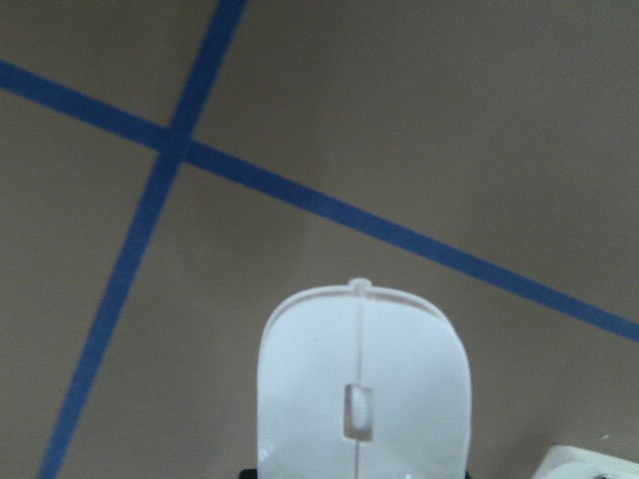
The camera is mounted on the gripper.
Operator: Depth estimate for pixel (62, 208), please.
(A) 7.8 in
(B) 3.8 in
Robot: (A) 7.8 in
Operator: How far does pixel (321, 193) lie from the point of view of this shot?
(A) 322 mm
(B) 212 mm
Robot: (B) 212 mm
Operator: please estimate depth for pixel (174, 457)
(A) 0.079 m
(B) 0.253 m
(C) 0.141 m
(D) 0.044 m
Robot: (B) 0.253 m
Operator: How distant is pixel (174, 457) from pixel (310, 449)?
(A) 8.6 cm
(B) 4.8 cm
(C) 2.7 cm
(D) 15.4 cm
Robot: (D) 15.4 cm
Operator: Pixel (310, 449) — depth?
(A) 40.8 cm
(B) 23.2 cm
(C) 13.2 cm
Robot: (C) 13.2 cm
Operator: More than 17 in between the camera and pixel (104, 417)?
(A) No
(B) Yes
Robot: (A) No
